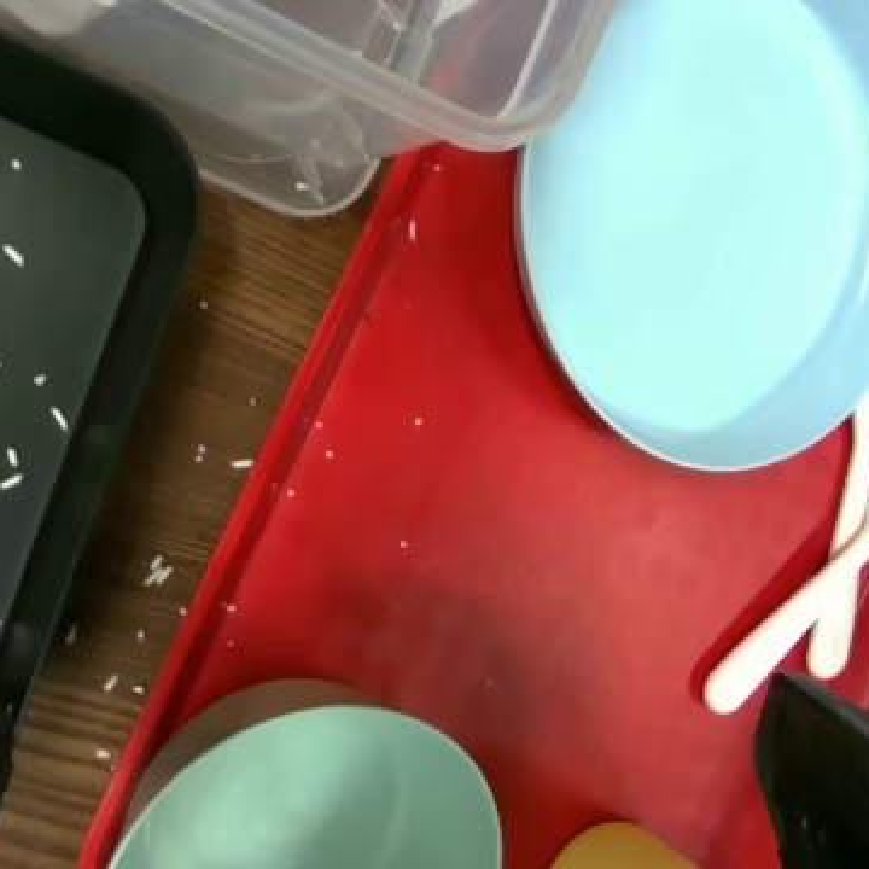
In the comparison of the black tray seen at (95,208) and the plate seen at (727,203), the gripper's nearest is the black tray.
The gripper's vertical error to the bowl seen at (302,780), expressed in its own frame, is 14.3 cm down.
For the fingers to line up with the bowl seen at (302,780), the hand should shift 2.6 cm left.
Seen from the camera, the bowl seen at (302,780) lies at a depth of 25.8 cm.
